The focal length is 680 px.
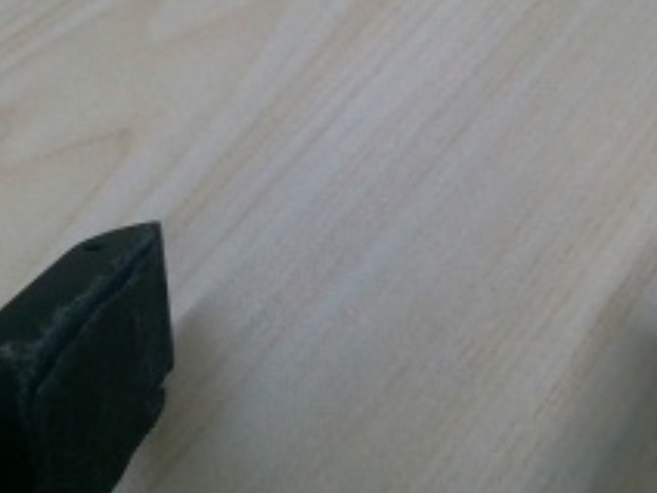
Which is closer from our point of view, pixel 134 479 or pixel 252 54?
pixel 134 479

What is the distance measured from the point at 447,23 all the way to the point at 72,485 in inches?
4.23

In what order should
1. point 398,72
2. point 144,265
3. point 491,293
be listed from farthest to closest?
point 398,72 → point 491,293 → point 144,265

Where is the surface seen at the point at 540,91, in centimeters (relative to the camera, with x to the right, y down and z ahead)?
(4.1, -3.0, 12.6)

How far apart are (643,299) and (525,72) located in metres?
0.049

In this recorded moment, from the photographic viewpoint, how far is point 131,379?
0.081m

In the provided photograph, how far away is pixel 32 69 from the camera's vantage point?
0.136 metres

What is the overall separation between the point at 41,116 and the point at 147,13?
30mm

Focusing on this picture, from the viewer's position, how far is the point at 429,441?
10.1 cm

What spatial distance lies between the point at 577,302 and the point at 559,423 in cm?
2.0

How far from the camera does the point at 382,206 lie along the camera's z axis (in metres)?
0.118

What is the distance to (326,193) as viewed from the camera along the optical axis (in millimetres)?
120

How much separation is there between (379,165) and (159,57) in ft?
0.166

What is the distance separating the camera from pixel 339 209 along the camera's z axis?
0.387 feet

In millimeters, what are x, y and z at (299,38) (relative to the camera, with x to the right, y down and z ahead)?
(-6, -42, 135)

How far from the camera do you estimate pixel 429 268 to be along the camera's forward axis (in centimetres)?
11.2

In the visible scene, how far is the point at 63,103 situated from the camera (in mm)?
131

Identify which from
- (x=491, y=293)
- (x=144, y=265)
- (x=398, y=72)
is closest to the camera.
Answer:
(x=144, y=265)

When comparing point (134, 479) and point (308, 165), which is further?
point (308, 165)

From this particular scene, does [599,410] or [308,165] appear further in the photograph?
[308,165]

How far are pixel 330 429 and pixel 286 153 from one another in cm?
5.0

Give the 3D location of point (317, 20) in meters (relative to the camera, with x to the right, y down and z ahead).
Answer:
(-0.002, -0.047, 0.137)

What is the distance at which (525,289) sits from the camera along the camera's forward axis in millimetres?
109
